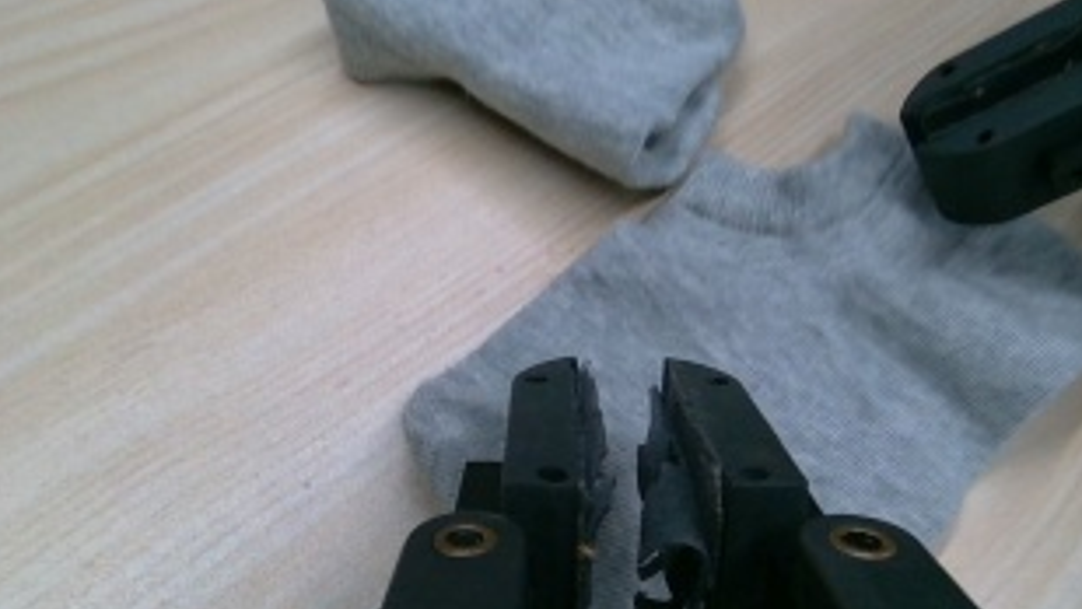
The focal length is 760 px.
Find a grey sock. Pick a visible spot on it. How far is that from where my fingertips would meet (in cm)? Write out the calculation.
Where the fingertips would meet: at (621, 439), depth ≈ 11.4 cm
Grey sock: at (590, 50), depth ≈ 16.6 cm
Forward = object depth − fingertip depth = 16.6 − 11.4 = 5.2 cm
Right of the fingertips ≈ -0.2 cm
Down from the fingertips ≈ -8.2 cm
Straight-line distance = √(forward² + right² + down²) = √(5.2² + (-0.2)² + (-8.2)²) = 9.7 cm
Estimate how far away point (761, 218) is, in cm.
16.0
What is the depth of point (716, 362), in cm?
13.6
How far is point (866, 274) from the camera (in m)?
0.153
